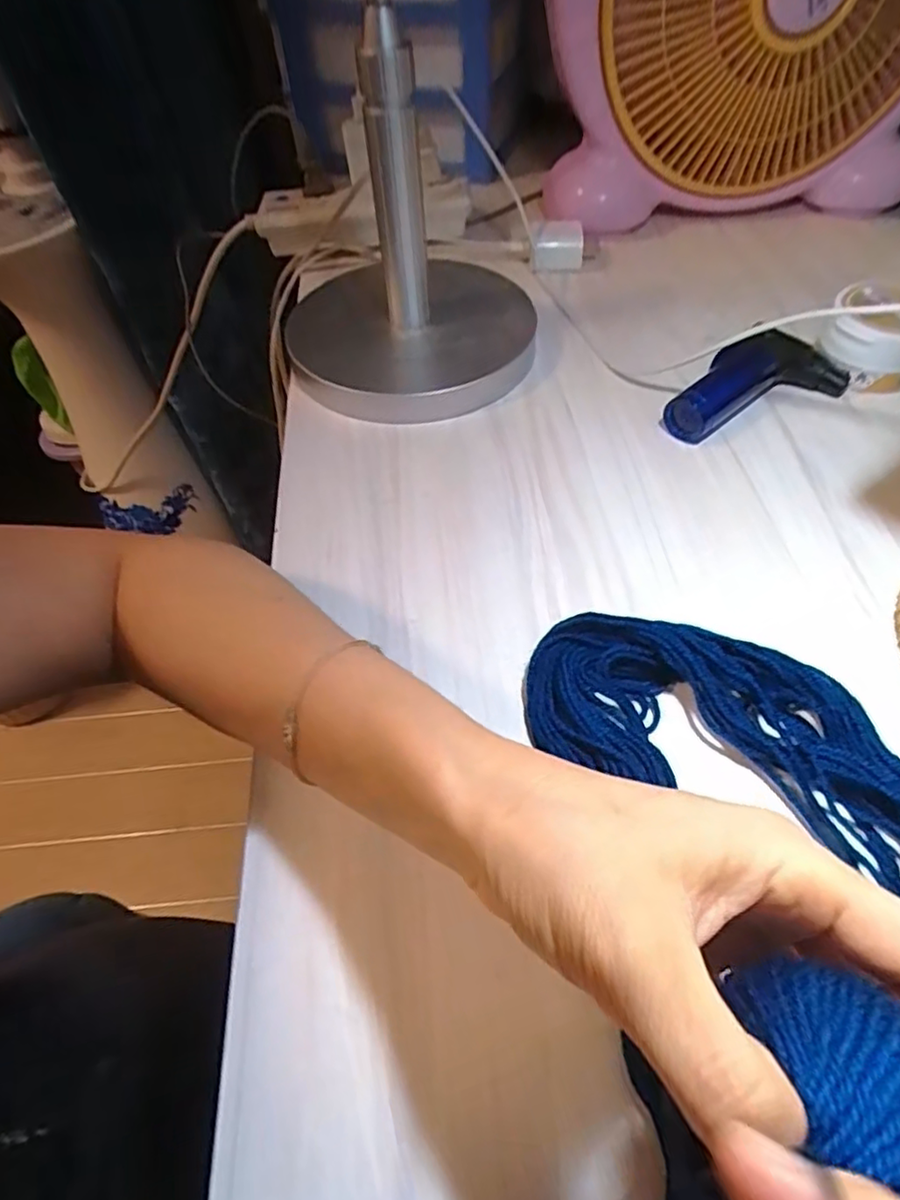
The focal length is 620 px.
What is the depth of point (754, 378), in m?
0.36
